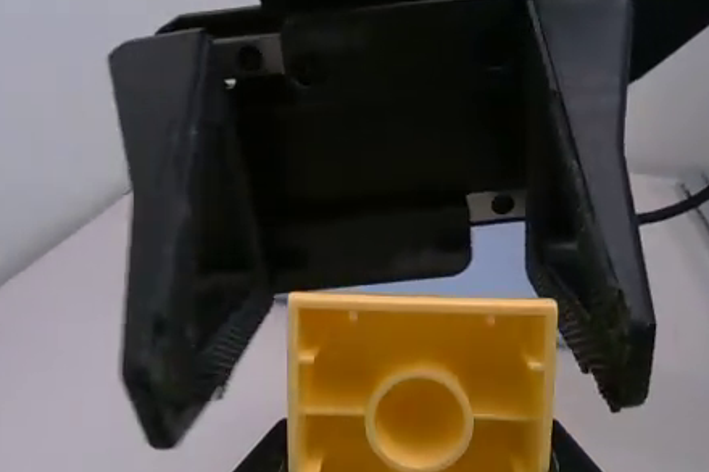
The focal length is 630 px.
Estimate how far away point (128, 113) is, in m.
0.109
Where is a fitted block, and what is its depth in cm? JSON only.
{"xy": [421, 397], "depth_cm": 7.8}
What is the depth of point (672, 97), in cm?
82.5
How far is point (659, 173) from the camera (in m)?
0.874
